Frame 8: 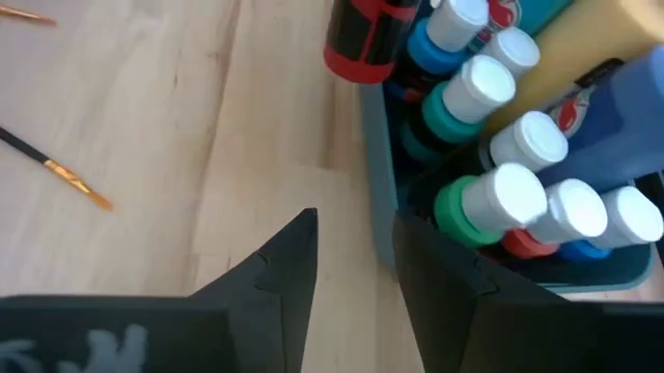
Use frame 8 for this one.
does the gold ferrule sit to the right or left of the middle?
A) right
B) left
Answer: B
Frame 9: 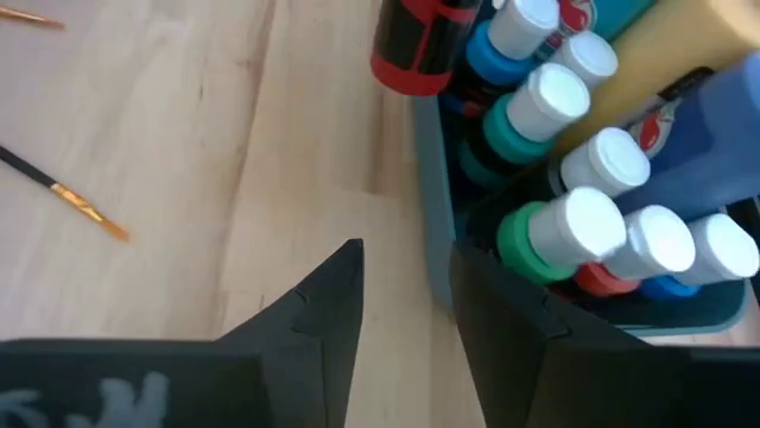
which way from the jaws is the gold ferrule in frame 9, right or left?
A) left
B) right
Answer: A
